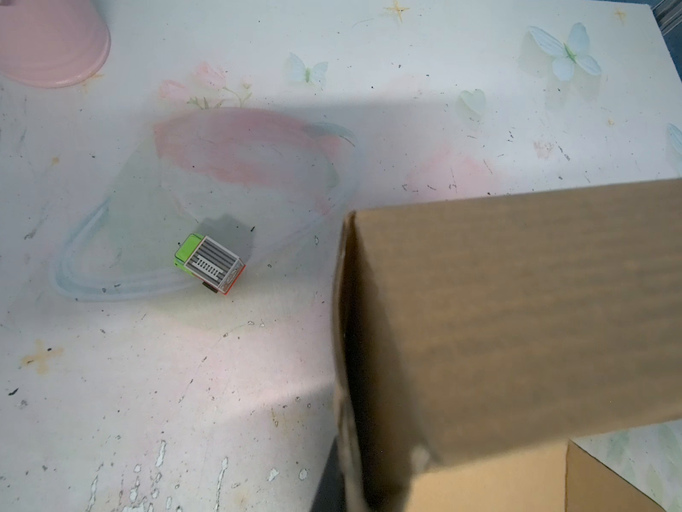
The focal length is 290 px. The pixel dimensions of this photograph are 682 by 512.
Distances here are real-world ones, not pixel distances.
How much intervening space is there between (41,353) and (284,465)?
0.638ft

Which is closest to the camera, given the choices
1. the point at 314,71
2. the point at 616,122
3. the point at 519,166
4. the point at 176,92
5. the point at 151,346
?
the point at 151,346

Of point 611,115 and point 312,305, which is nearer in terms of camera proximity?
point 312,305

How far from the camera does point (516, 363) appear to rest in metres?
0.046

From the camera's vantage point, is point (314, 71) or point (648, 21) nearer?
point (314, 71)

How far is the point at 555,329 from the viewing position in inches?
1.99

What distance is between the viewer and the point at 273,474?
21.5 cm

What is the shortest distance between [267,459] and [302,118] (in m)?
0.291

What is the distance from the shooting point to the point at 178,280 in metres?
0.240

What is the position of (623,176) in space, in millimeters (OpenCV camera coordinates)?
(374, -97, 375)

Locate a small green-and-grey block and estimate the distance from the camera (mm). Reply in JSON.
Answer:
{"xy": [209, 263], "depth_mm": 212}

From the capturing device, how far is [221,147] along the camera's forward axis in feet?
0.911

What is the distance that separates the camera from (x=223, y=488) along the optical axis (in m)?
0.207

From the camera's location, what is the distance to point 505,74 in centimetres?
37.6

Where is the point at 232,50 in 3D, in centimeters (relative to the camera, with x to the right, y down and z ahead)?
(-10.7, -18.9, 30.7)

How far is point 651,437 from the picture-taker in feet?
0.939

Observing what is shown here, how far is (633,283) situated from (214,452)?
0.259 m

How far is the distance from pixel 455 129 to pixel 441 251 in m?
0.325
